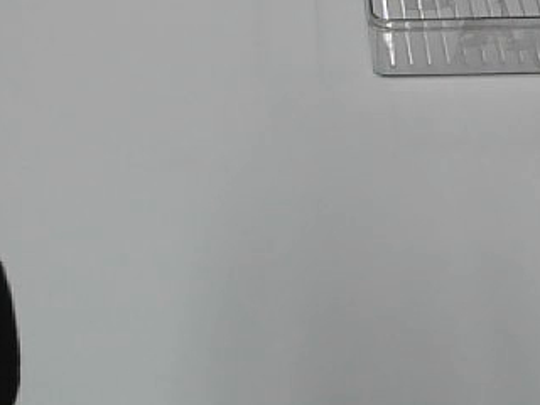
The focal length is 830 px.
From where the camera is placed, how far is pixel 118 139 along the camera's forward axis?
0.46 meters

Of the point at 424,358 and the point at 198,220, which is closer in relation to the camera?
the point at 424,358

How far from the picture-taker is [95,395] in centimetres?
38.0

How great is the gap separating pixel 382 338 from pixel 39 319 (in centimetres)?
15.6

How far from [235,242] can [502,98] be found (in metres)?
0.17

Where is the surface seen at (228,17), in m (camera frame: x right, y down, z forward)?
(-0.026, -0.113, 0.505)

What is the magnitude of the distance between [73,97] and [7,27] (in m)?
0.07

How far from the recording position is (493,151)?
444 mm

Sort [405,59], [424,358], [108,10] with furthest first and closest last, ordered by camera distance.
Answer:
[108,10] → [405,59] → [424,358]

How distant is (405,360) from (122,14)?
271mm

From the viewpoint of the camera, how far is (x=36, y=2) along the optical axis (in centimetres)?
51.6

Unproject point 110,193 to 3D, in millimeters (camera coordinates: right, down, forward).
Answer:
(-81, -5, 437)

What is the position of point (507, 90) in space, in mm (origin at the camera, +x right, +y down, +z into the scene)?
(136, -64, 467)

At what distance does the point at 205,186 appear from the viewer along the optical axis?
0.44 metres

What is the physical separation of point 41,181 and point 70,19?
11.9 centimetres

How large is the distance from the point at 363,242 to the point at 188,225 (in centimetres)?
8.8

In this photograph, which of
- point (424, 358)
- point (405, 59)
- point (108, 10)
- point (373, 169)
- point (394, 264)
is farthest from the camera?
point (108, 10)

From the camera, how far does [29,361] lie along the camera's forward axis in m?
0.39

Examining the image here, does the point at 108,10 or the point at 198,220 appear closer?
the point at 198,220

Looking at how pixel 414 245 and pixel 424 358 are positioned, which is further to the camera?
pixel 414 245

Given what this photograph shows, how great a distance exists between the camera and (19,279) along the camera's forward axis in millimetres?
412

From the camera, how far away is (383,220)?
0.42 metres

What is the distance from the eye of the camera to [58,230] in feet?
1.40
